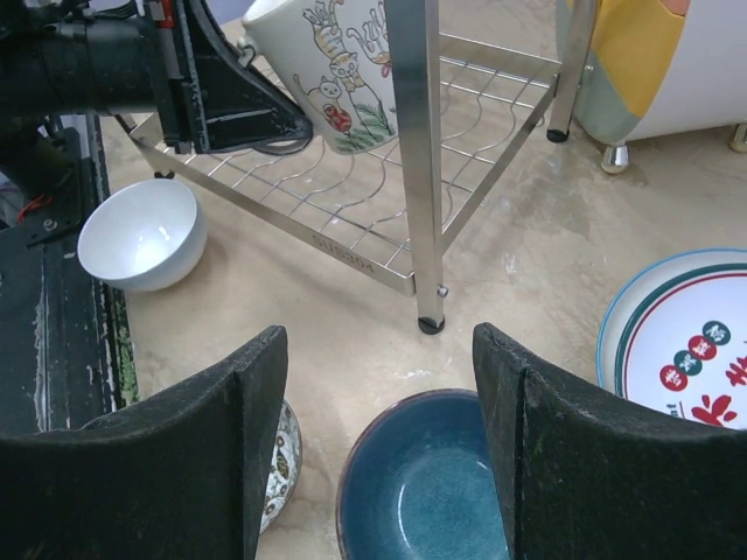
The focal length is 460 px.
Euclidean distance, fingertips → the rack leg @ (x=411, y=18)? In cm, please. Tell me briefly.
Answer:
It's 12.1 cm.
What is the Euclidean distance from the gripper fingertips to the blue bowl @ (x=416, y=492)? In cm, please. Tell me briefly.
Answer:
approx 22.1 cm
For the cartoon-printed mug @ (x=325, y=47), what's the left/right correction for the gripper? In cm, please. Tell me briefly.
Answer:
Looks like 3.4 cm left.
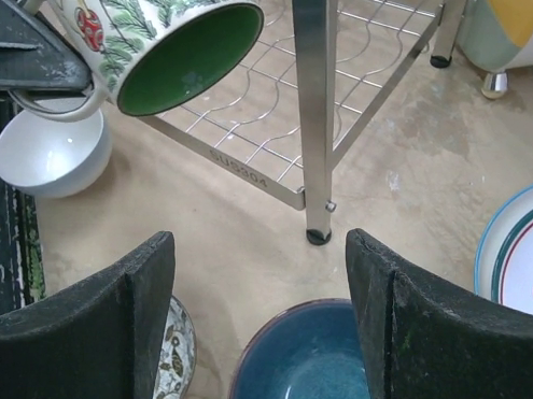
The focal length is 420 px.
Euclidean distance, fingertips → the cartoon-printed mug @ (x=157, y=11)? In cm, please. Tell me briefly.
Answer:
It's 12.6 cm.
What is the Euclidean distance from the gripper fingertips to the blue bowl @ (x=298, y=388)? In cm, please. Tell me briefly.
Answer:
approx 22.0 cm
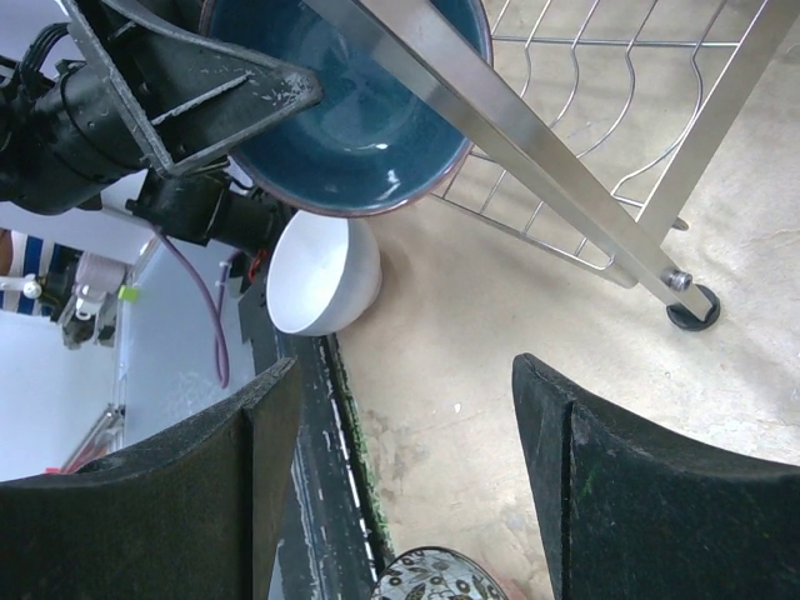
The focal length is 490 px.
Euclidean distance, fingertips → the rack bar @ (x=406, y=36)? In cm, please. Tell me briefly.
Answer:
It's 8.8 cm.
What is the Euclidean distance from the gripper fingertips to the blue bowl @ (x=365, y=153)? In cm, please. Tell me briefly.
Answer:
approx 15.9 cm
